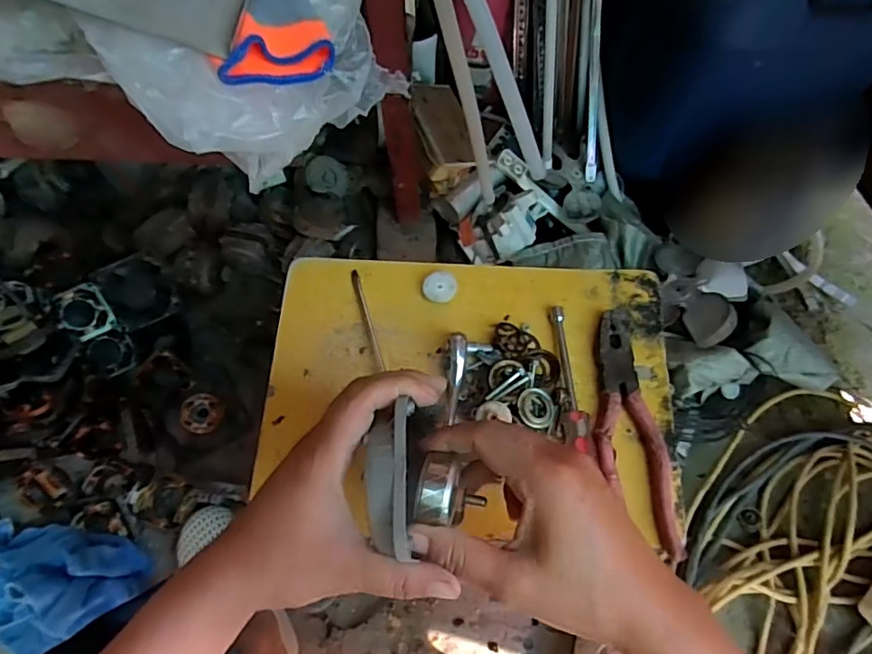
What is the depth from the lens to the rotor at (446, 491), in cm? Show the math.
Opposite edges: (410, 502), (487, 502)
Physical span across the view: about 4.2 cm
Span in pixels = 487 - 410 = 77 px
Focal length: about 550 px
Distance from the camera = focal length * physical span / span in pixels = 550 * 4.2 / 77 = 30.0 cm
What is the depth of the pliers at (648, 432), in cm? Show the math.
Opposite edges: (601, 318), (682, 559)
Physical span across the view: about 20.4 cm
Span in pixels = sqrt((682 - 601)^2 + (559 - 318)^2) = 254 px
Distance from the camera = focal length * physical span / span in pixels = 550 * 20.4 / 254 = 44.2 cm
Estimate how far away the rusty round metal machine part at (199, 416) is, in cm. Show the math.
Opposite edges: (179, 413), (224, 413)
Physical span across the view: about 7.0 cm
Span in pixels = 224 - 179 = 45 px
Distance from the camera = focal length * physical span / span in pixels = 550 * 7.0 / 45 = 85.6 cm
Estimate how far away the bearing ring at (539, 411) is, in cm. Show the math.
Opposite edges: (536, 387), (536, 429)
Physical span across the view: about 3.4 cm
Span in pixels = 429 - 387 = 42 px
Distance from the camera = focal length * physical span / span in pixels = 550 * 3.4 / 42 = 44.5 cm
